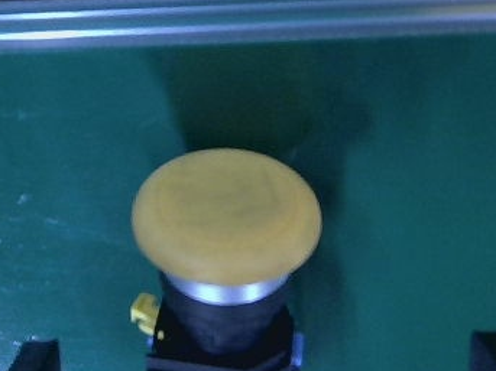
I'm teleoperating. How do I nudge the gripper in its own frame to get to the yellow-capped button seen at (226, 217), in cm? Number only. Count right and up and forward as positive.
[-0.9, 3.9, -2.3]
